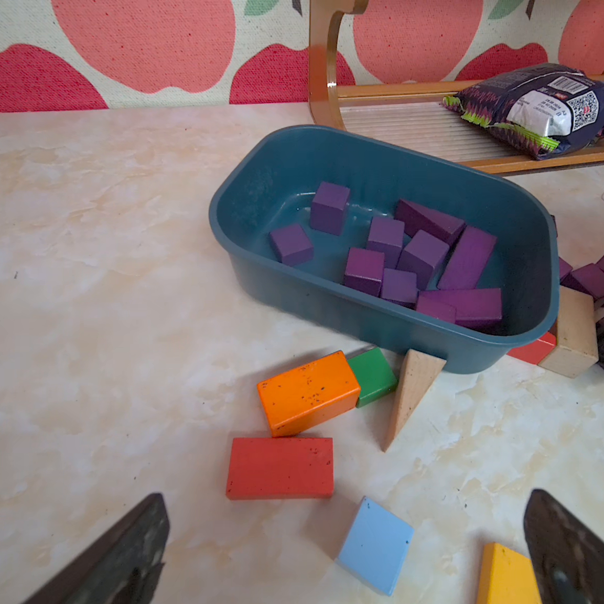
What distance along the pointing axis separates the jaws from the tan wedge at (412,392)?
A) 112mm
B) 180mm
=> A) 112mm
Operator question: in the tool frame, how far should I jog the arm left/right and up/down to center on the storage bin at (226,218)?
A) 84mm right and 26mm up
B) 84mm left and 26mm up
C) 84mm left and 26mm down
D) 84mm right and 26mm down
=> B) 84mm left and 26mm up
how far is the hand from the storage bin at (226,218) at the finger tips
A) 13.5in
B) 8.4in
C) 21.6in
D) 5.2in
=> B) 8.4in
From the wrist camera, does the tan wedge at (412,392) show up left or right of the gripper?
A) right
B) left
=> A) right
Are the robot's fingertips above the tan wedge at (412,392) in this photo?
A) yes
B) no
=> B) no
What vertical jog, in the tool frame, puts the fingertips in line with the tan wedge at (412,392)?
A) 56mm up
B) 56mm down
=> B) 56mm down
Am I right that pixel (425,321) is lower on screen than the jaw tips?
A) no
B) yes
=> A) no
